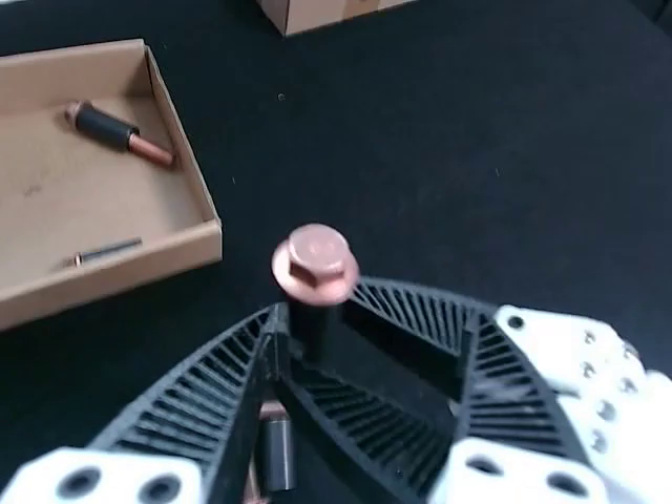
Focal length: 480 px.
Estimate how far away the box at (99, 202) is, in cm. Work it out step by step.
True size: about 15.4 cm
Edge pixels: (78, 47), (112, 293)
Apparent size = sqrt((112 - 78)^2 + (293 - 47)^2) = 248 px
Depth = focal length * true size / apparent size = 480 * 15.4 / 248 = 29.8 cm
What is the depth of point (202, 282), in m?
0.29
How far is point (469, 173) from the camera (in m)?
0.38
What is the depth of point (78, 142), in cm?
30.9
